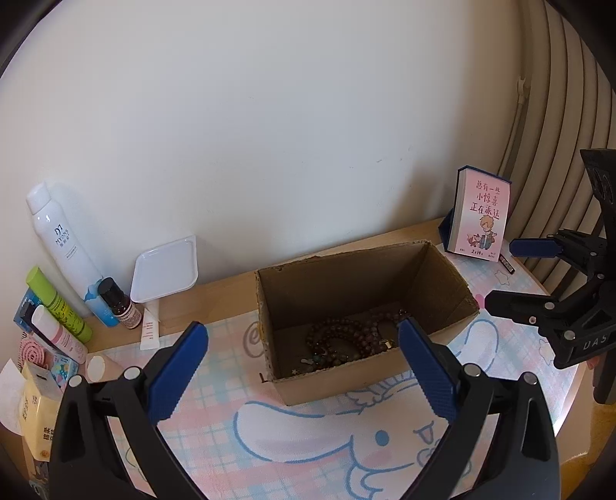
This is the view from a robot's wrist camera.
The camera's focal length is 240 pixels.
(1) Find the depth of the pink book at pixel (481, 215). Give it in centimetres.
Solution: 31.4
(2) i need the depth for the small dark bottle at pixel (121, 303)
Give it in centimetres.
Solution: 24.7
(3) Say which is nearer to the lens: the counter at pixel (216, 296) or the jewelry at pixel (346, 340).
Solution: jewelry
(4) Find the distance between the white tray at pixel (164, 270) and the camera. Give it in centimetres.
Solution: 25.7
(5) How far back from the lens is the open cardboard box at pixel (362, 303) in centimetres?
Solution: 26.9
